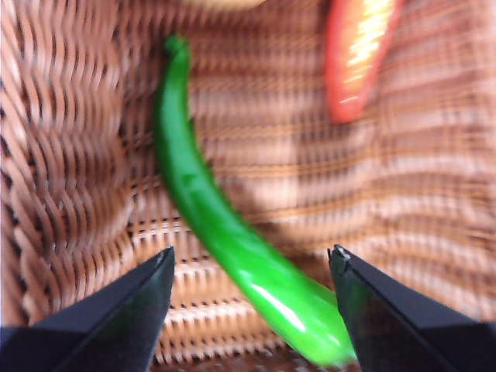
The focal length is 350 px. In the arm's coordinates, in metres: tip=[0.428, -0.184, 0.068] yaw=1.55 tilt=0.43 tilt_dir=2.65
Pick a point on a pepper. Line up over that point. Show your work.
Pepper: pixel (224, 233)
Going straight down, the gripper lands at: (245, 249)
Gap right in the image ~ -0.009 m
Gap up in the image ~ 0.007 m
Image right, in the arm's axes = (cos(yaw), sin(yaw)) = (cos(1.55), sin(1.55)) = (0.021, 1.000)
Image up, in the arm's axes = (-sin(yaw), cos(yaw)) = (-1.000, 0.021)
Move = gap right * image right + gap up * image up = -0.009 * (0.021, 1.000) + 0.007 * (-1.000, 0.021) = (-0.007, -0.009) m
Target = tip + move = (0.428, -0.184) + (-0.007, -0.009) = (0.421, -0.193) m
Length of the move = sqrt((-0.007)**2 + (-0.009)**2) = 0.011 m
Lined up before the move (within 0.02 m)? 0.011 < 0.02, so yes
